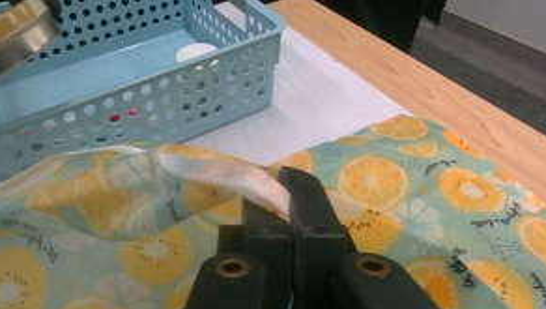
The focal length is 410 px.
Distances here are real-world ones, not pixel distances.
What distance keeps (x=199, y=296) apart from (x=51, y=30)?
0.220m

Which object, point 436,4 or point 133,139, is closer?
point 133,139

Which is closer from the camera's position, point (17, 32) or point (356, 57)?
point (17, 32)

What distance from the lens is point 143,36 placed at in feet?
1.596

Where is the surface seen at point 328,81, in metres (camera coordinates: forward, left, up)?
(0.434, -0.056, 0.075)

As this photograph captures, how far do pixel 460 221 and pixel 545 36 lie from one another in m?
1.513

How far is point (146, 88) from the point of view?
0.310m

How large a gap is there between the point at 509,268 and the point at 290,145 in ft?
0.608

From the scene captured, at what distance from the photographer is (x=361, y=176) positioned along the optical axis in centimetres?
32.2

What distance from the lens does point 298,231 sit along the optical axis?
82 mm

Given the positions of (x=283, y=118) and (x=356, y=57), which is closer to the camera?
(x=283, y=118)

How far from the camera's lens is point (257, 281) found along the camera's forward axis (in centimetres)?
6.6

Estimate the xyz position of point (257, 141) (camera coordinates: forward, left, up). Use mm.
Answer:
(369, 15, 11)

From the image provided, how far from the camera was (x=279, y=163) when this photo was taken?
0.341 m

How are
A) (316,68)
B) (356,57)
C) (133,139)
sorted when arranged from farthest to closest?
(356,57) > (316,68) > (133,139)

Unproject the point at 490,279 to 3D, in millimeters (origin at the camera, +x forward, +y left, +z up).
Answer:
(263, -137, -80)

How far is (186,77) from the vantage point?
31.9 cm

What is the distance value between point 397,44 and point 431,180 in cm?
115.7

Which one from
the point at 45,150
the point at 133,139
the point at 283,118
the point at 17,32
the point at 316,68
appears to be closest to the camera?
the point at 17,32

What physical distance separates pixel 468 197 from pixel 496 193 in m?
0.021

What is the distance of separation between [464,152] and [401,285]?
29.9 cm

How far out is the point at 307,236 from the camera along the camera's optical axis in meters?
0.078

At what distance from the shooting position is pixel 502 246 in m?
0.274
